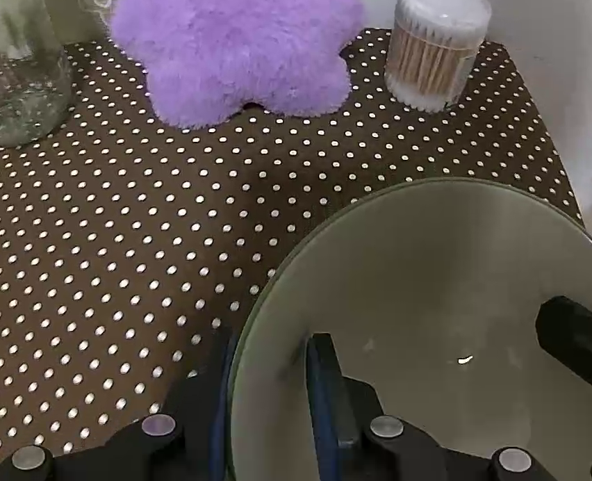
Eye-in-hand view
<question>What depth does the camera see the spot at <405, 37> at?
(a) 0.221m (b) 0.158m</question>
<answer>a</answer>
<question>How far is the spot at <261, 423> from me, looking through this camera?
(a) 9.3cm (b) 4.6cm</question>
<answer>a</answer>
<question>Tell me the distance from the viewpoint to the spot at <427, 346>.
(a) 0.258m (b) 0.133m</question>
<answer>b</answer>
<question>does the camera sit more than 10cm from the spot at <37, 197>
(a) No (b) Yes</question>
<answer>b</answer>
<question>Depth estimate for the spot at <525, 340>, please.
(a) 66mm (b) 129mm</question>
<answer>b</answer>
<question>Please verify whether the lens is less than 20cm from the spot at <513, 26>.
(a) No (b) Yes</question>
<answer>a</answer>
